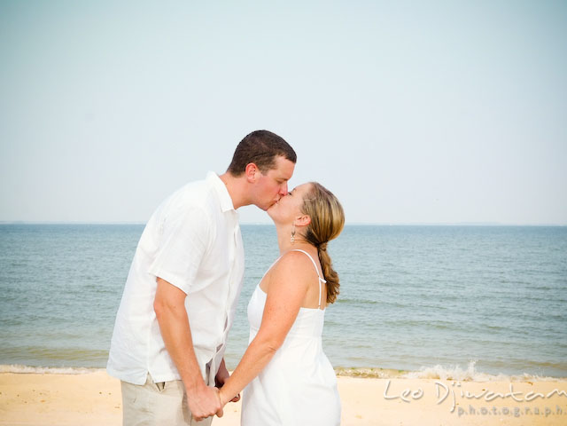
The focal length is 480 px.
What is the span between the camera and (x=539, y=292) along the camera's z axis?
2338cm

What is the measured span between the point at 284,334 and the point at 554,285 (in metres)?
28.0

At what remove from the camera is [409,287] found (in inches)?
956

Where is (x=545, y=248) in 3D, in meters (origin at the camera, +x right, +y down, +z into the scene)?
(31.72, 4.35, 57.75)

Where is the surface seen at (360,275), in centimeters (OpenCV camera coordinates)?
(484, 395, 3043)

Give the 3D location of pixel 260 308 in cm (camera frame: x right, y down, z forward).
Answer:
(-13, 56, 283)

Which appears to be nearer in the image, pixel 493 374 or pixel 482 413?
pixel 482 413

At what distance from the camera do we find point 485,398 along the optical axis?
7.30 meters

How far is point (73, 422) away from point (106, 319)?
10186mm

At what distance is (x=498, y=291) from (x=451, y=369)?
14975 mm

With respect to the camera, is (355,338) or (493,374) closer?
(493,374)

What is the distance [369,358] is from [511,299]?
43.0 feet

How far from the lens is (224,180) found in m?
2.69

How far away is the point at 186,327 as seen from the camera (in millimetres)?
2335

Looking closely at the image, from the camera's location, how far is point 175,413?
2517 millimetres

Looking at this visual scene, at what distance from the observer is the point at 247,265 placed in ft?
120

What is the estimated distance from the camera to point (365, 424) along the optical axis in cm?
612

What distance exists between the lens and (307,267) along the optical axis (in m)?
2.74

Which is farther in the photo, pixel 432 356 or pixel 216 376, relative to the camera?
pixel 432 356

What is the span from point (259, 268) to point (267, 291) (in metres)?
32.8

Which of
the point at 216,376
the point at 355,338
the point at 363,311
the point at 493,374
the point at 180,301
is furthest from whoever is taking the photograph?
the point at 363,311

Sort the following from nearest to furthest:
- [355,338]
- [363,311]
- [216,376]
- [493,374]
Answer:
[216,376] < [493,374] < [355,338] < [363,311]

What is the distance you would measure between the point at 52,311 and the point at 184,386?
1721cm
